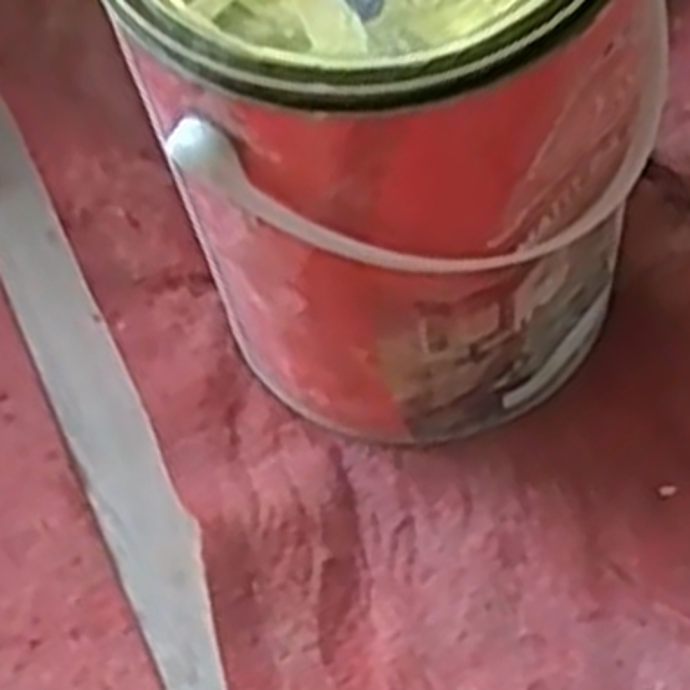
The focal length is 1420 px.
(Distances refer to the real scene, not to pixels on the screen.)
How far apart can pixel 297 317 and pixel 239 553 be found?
0.11 meters

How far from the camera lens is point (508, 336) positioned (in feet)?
1.79

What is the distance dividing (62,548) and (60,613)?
2.8cm

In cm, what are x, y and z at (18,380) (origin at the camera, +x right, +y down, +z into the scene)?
(-14.5, 1.6, 65.1)

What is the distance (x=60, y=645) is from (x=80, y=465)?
79 millimetres

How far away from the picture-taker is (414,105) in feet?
1.32

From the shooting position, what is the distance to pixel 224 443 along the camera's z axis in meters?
0.62

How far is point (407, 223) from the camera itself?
17.73 inches

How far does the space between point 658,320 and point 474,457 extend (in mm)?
105

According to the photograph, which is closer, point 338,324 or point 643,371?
point 338,324

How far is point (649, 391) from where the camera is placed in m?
0.61

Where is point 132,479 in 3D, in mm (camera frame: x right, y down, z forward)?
(-90, 58, 618)

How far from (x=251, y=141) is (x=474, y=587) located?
9.15 inches

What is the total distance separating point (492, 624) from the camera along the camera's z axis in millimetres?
572

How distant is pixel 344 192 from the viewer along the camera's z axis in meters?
0.44

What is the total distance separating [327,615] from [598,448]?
0.14 m

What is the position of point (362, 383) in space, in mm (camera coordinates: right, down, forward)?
(7, 16, 572)

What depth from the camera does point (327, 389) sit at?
582 mm

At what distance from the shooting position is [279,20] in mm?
414
